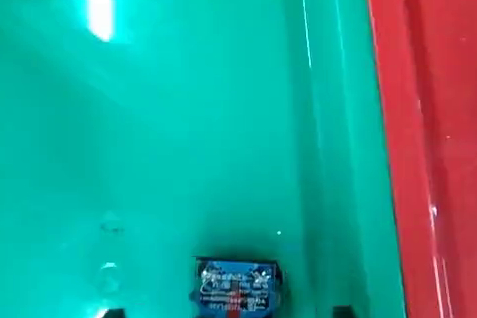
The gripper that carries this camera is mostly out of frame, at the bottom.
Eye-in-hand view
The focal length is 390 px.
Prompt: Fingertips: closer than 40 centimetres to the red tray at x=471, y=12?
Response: Yes.

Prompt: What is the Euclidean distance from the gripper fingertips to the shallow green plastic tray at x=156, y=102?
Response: My estimate: 4.4 inches.

